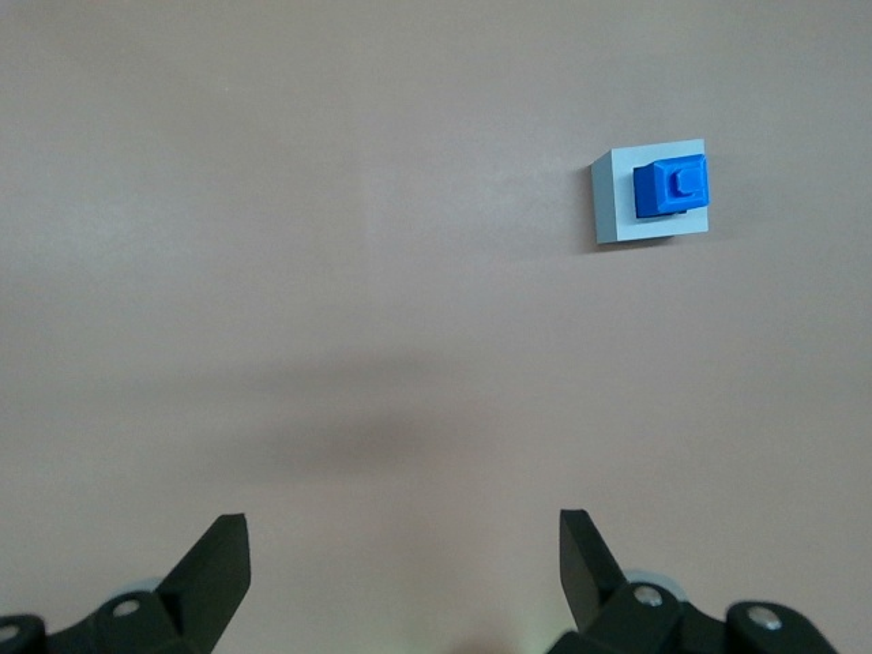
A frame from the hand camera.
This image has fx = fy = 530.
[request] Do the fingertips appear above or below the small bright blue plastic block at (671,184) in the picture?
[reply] below
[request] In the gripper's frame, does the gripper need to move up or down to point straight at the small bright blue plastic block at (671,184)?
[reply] up
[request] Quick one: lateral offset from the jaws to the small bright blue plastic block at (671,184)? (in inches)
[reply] 8.2in right
